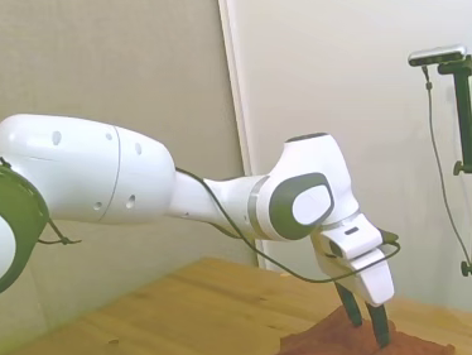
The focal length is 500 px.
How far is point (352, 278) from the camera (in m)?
0.75
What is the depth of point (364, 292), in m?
0.73
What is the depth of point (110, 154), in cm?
49.4
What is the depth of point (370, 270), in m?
0.70
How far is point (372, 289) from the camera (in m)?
0.70
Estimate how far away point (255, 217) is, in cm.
67.9
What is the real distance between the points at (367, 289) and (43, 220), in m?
0.43
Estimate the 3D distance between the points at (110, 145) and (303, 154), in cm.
28.4
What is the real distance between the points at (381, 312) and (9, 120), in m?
0.56
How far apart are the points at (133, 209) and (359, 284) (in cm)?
36.3
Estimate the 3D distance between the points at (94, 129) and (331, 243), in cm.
36.9
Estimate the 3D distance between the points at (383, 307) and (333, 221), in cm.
15.5
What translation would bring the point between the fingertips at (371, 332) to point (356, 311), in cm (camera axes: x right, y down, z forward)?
-2.0, -2.9, 3.1
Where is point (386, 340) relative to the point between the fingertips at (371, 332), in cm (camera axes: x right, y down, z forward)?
1.5, 0.0, -4.7
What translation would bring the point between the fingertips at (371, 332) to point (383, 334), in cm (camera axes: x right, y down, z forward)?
0.8, -1.2, -5.4
